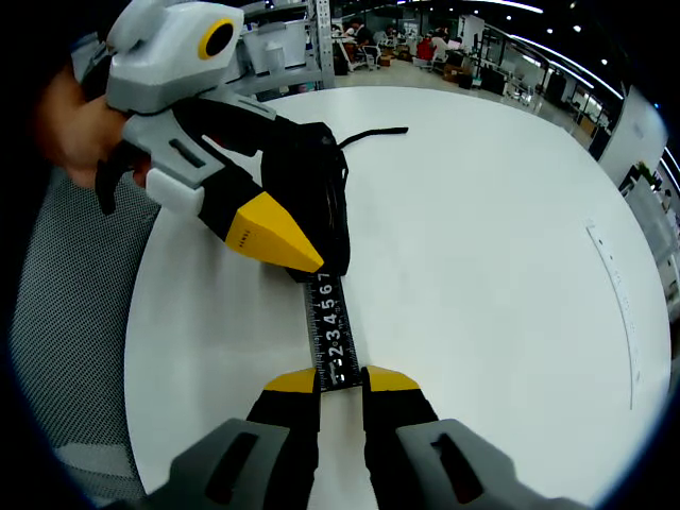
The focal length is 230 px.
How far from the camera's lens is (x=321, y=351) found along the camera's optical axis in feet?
0.38

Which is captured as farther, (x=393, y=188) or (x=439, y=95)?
(x=439, y=95)

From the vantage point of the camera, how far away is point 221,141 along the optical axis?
0.444 feet

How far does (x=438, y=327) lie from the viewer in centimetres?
13.3

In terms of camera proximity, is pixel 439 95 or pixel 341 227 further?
pixel 439 95

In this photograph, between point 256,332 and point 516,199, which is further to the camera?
point 516,199

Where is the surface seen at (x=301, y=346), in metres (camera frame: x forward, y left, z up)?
(0.132, 0.026, -0.052)

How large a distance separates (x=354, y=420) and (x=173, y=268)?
0.20 m

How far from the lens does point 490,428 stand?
0.09 m

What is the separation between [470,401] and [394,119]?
349 mm

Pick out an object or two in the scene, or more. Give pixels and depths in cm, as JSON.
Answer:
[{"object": "tape measure", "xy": [334, 332], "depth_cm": 11.9}]

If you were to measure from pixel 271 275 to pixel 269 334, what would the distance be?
0.143 ft

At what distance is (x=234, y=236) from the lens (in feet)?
0.31

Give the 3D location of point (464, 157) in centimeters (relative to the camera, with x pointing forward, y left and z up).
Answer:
(22.8, -15.1, 13.1)

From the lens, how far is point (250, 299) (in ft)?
0.49

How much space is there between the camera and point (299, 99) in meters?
0.35

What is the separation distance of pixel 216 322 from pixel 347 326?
9.8 cm

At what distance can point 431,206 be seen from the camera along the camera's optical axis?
0.19 m
